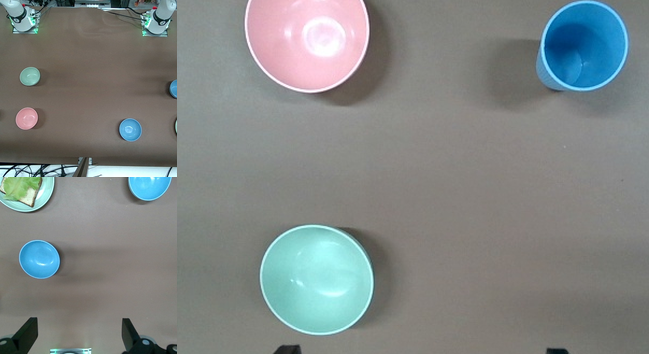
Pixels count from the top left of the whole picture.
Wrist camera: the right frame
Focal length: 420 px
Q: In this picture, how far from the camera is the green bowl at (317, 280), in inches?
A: 21.4in
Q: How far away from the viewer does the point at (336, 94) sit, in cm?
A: 52.9cm
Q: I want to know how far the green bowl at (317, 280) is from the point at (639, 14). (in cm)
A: 51.3cm
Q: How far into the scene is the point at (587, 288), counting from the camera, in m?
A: 0.509m
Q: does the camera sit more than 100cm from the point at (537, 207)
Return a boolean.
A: false
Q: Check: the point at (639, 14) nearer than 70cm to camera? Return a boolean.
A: true
